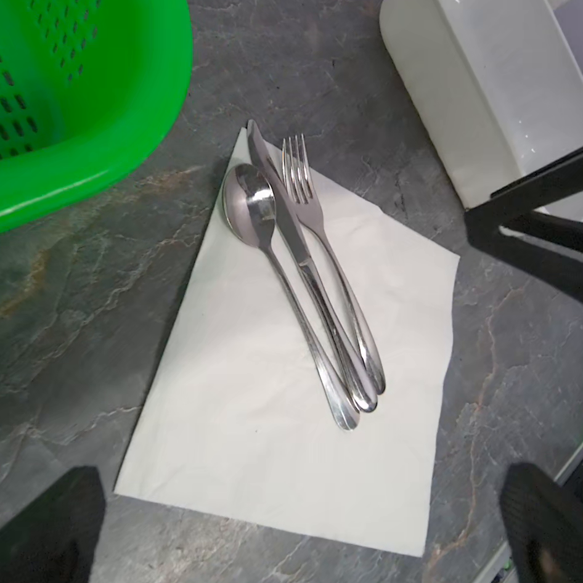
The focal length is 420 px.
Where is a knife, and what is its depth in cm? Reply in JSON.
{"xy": [362, 392], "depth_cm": 26.6}
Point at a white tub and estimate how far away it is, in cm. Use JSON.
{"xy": [456, 69], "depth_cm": 30.3}
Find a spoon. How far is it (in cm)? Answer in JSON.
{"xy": [251, 210], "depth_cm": 24.9}
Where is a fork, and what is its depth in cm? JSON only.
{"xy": [296, 166], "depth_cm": 28.0}
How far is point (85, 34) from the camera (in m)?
0.176
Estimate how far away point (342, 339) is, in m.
0.267
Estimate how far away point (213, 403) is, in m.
0.220
